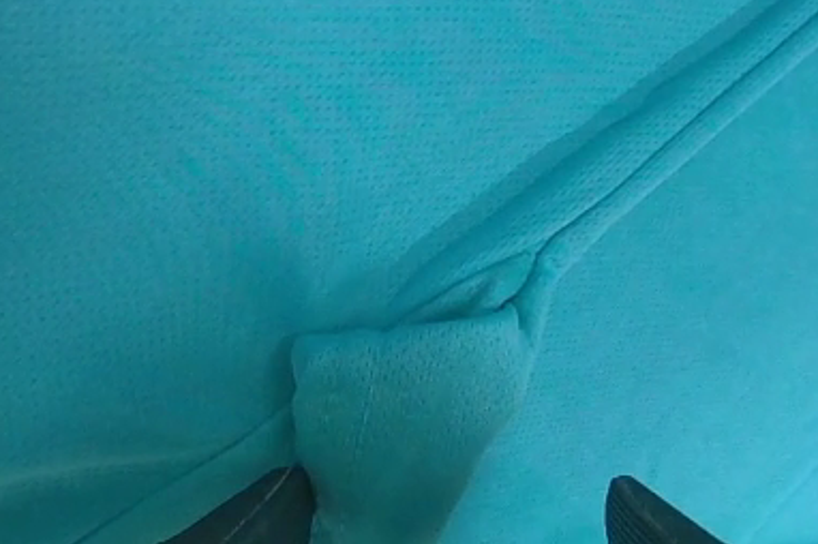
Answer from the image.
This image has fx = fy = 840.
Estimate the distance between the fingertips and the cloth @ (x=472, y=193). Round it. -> Approximately 2 inches
